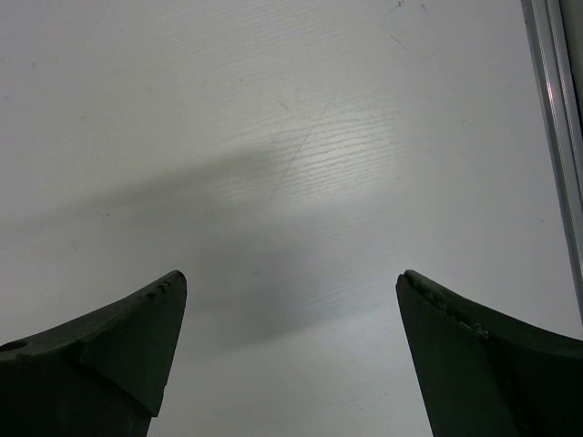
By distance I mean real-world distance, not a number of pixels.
How far do you reckon the spot at x=275, y=275 is from the spot at x=271, y=80? No need to be exact. Tell me briefly.
143 mm
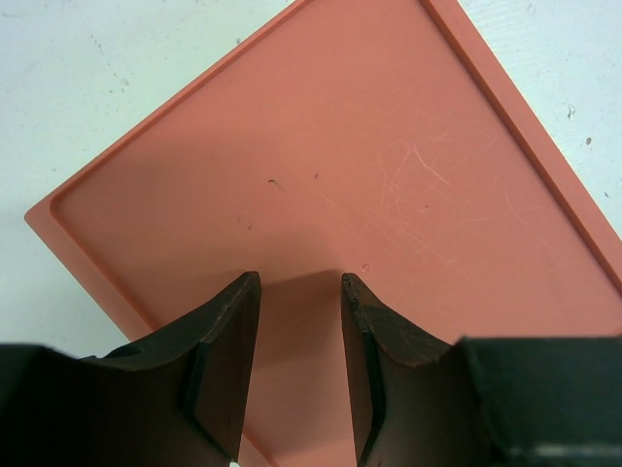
How far do you reckon the spot at x=157, y=449 is from the spot at x=197, y=40? No need to be exact. Tell me briefly.
287 mm
